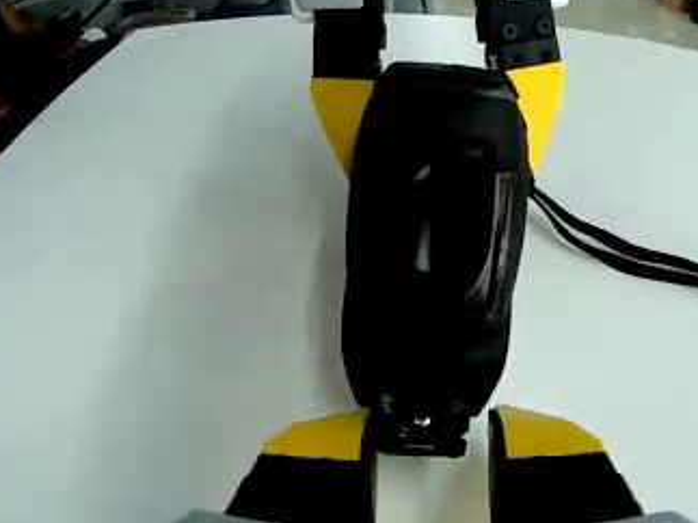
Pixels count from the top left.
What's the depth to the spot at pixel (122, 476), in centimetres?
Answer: 12.5 cm
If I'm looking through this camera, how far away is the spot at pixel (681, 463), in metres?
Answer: 0.110 m
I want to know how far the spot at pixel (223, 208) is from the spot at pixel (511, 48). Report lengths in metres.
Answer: 0.145 m
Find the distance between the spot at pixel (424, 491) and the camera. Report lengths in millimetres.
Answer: 121 mm
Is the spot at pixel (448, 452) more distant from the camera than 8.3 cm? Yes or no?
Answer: yes
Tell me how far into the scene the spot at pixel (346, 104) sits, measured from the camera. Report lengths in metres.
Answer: 0.137 m
